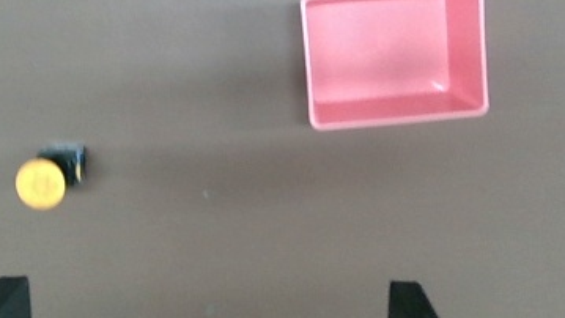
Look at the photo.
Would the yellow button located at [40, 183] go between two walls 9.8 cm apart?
Yes.
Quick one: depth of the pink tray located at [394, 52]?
55.0 cm.
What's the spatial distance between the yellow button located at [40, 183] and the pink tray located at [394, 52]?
32.2 cm.
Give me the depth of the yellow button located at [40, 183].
48.5 cm.
